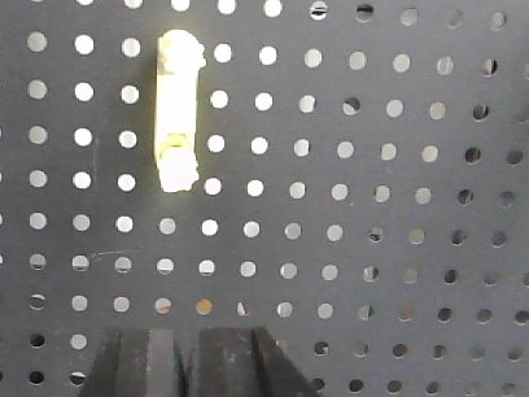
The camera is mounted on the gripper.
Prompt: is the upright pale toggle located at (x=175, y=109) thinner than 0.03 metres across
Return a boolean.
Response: true

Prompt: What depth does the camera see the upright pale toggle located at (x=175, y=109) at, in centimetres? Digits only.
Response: 21.7

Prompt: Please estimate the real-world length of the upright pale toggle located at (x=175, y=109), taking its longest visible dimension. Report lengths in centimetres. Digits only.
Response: 5.6

